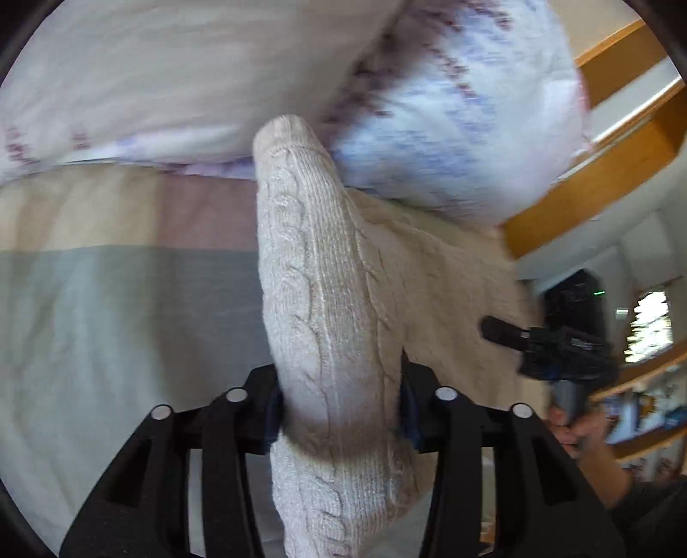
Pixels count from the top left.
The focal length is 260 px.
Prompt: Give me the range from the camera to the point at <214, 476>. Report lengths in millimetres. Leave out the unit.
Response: 44

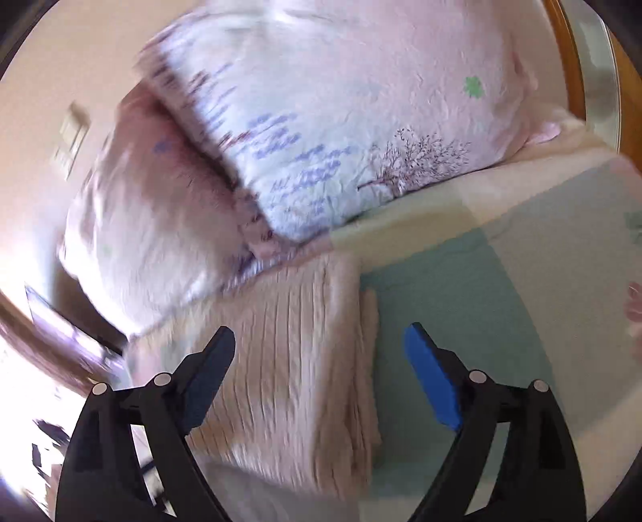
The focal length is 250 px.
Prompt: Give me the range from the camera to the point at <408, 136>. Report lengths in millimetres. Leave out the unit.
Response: 206

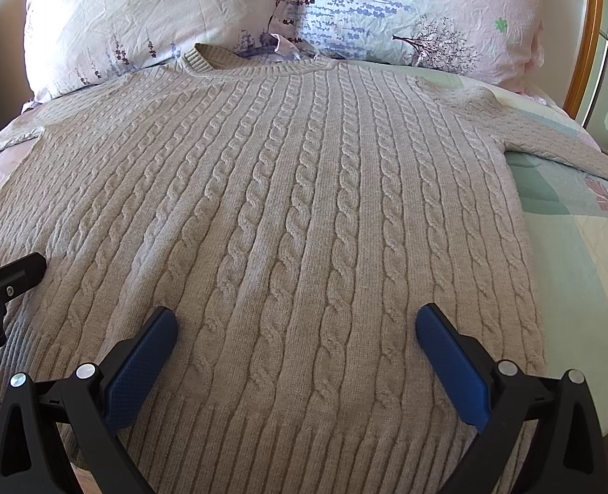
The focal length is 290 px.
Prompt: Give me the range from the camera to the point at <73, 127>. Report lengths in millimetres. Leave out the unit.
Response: 230

